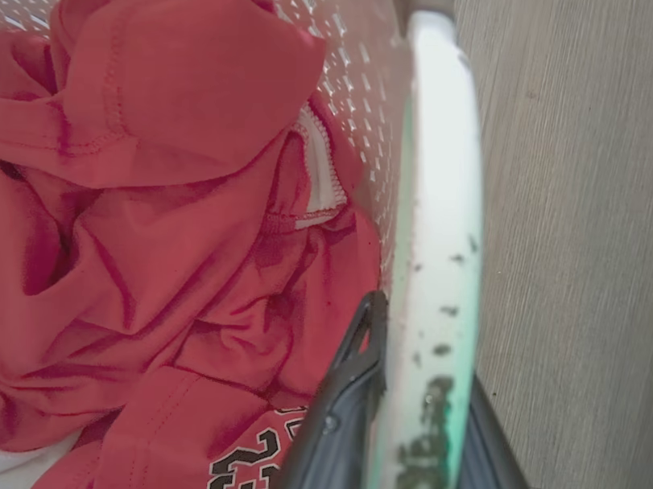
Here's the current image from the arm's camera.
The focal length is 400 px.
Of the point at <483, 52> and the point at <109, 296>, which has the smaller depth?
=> The point at <109, 296>
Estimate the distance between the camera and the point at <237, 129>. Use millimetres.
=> 164 mm
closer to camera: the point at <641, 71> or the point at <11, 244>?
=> The point at <11, 244>
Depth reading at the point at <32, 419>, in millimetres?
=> 208 mm
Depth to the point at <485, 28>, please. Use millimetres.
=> 263 mm
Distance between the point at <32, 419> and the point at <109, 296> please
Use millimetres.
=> 74 mm
